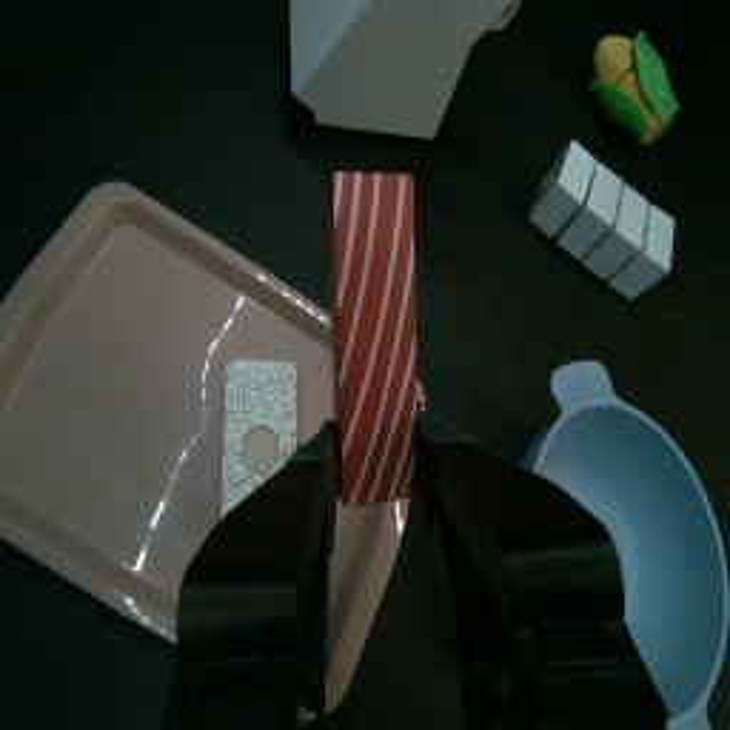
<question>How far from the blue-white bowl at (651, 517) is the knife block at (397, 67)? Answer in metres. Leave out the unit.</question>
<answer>0.263</answer>
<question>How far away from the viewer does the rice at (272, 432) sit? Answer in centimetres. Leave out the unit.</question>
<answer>23.6</answer>
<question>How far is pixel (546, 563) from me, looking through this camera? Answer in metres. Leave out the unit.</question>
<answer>0.073</answer>
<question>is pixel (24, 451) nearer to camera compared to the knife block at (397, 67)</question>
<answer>yes</answer>
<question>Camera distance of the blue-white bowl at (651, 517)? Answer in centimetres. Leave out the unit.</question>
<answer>26.8</answer>
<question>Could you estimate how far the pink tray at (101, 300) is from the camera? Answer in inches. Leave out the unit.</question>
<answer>9.4</answer>
